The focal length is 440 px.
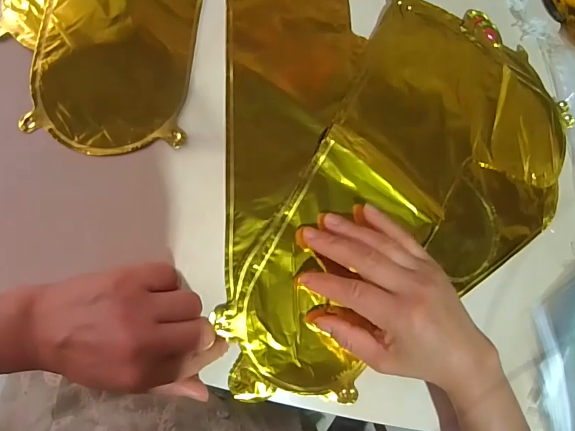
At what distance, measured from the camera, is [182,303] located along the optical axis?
0.810 ft

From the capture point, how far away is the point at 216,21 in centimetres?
32.2

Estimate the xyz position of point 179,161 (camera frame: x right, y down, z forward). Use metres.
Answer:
(-0.076, -0.039, 0.309)

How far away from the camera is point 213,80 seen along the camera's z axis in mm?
319

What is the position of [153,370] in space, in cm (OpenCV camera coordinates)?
(-7.8, 9.1, 23.9)

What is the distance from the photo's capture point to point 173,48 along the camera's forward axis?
1.017ft

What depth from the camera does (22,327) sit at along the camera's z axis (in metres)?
0.225

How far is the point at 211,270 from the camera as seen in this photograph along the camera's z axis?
31.1cm

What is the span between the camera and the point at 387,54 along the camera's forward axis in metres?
0.364

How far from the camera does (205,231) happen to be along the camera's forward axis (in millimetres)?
312

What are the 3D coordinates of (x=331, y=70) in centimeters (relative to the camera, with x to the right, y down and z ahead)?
(3.8, -11.9, 34.7)

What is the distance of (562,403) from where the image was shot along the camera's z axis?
401 millimetres
